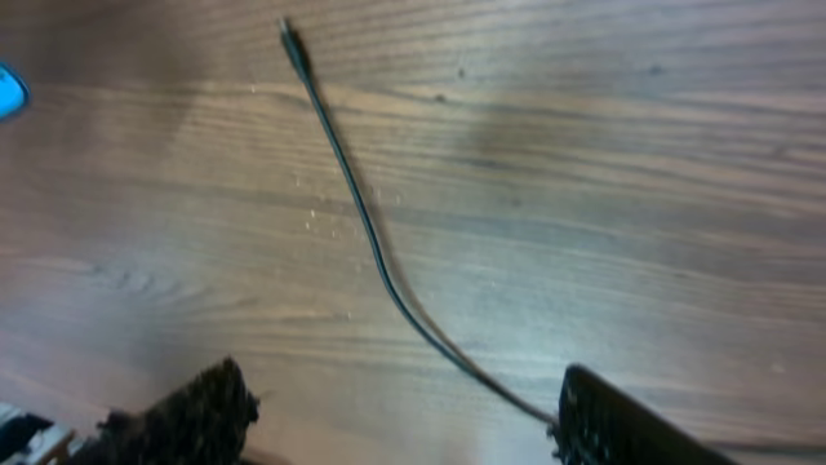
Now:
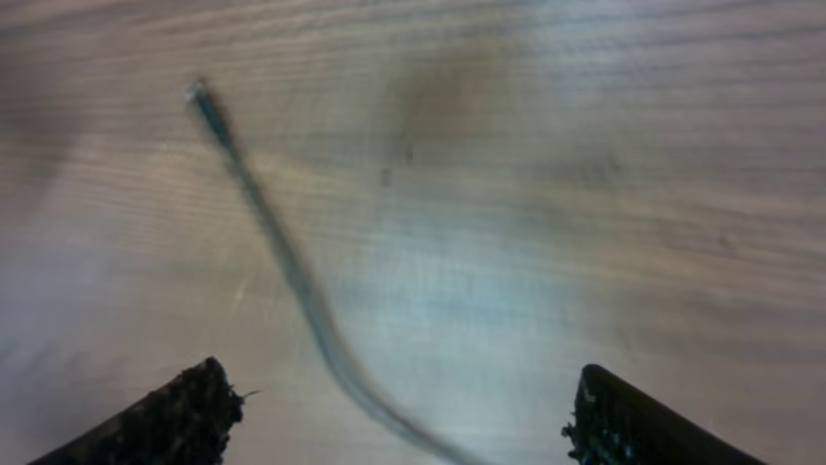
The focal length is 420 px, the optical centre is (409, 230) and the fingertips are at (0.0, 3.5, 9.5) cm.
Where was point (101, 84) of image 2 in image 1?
[210, 24]
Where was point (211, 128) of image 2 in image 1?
[296, 59]
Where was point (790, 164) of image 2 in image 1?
out of view
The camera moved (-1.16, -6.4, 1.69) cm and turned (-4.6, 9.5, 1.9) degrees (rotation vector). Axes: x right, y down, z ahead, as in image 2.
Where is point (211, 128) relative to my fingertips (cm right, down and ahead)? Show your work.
Match in image 1: (296, 59)
Lens distortion: small
Without the rotation = (296, 59) rotated by (4.6, -9.5, -1.9) degrees = (204, 11)
Disparity in y = 11 - 128 = -117 px
Pixels from centre = 11 - 230 = -219 px
Depth = (focal length * move down - pixels from centre * move ahead) / disparity = (420 * (-6.4) - (-219) * 1.69) / (-117) = (-2688 - (-370.11)) / (-117) = -2317.89 / (-117) = 19.8 cm
Right of the camera = (x - centre x) * depth / focal length = (211 - 409) * 19.8 / 420 = -9.3 cm
Down from the camera = (y - centre y) * depth / focal length = (128 - 230) * 19.8 / 420 = -4.8 cm
Offset = (right, down, depth) - fingertips = (-9.3, -4.8, 19.8) - (0.0, 3.5, 9.5) = (-9.3, -8.3, 10.3) cm
Would the fingertips close on that exact spot? no
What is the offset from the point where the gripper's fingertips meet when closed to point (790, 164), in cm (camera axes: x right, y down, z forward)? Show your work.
Match in image 1: out of view, so can't triangulate
Estimated depth: about 17.1 cm
Right of the camera: about 15.7 cm
Down from the camera: about -2.7 cm
Offset = (right, down, depth) - fingertips = (15.7, -2.7, 17.1) - (0.0, 3.5, 9.5) = (15.7, -6.2, 7.6) cm
Would the fingertips close on that exact spot? no
